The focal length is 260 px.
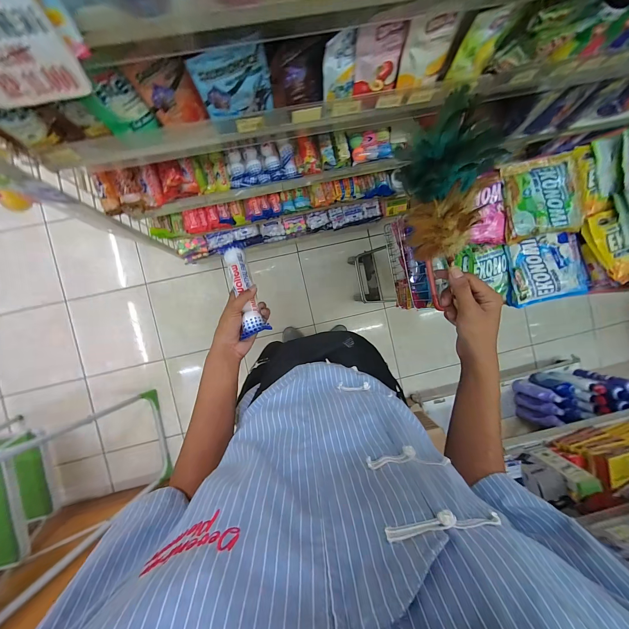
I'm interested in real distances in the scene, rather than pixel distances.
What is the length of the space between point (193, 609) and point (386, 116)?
801mm

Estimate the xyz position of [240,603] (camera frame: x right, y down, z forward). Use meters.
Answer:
(-0.042, 0.165, 0.150)

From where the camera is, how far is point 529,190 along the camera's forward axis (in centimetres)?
60.9

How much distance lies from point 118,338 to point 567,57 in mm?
1980

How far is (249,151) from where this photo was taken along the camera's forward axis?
724 millimetres

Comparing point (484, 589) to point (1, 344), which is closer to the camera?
point (484, 589)

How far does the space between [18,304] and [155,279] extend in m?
0.826

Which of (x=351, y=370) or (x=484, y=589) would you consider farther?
(x=351, y=370)

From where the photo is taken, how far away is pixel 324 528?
197 millimetres

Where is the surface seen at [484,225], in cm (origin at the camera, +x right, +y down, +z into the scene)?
(39.4, -20.5, 61.1)

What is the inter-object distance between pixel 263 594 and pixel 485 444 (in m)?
0.328

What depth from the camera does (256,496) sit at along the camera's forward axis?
22.0cm

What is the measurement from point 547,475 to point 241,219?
135.5cm

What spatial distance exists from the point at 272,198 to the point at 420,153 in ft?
2.618

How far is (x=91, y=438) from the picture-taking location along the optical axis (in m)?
1.407

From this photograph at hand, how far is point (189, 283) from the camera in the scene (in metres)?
1.437

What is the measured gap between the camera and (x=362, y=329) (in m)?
1.534

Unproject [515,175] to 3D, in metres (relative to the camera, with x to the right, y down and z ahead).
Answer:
(0.468, -0.324, 0.615)

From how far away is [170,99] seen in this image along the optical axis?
17.82 inches

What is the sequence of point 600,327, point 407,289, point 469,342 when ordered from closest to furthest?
point 469,342 → point 407,289 → point 600,327

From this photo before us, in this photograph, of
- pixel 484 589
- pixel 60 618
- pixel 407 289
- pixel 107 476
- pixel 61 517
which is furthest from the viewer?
pixel 107 476

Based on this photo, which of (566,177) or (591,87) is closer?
(566,177)

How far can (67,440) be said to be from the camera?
1353 mm
